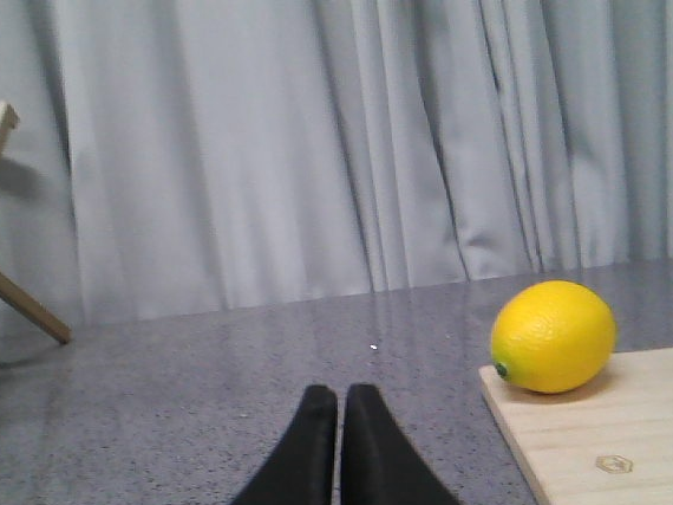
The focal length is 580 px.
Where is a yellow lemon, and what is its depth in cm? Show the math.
Position in the image: (555, 331)
Opposite edges: (491, 336), (615, 336)
Apparent size = 615 - 491 = 124 px
True size ≈ 7.6 cm
Depth = focal length * true size / apparent size = 580 * 7.6 / 124 = 35.5 cm
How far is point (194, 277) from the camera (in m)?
0.743
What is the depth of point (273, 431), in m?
0.413
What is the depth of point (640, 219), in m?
0.755
